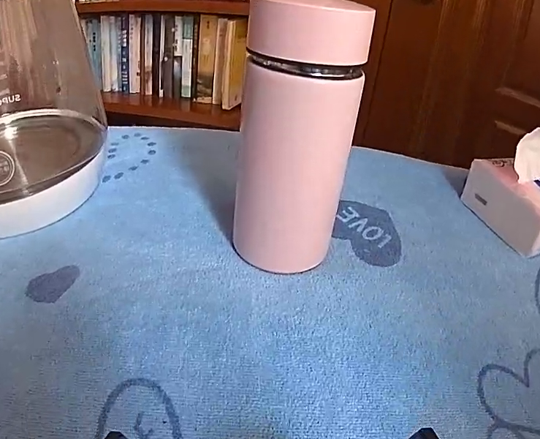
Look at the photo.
* **viewer distance to the spot at x=415, y=153 (inches):** 44.4
* **camera-to-spot at x=91, y=110 distance (inches):** 12.1
* **the spot at x=411, y=64 to the spot at x=415, y=153 dist (inches):** 9.2
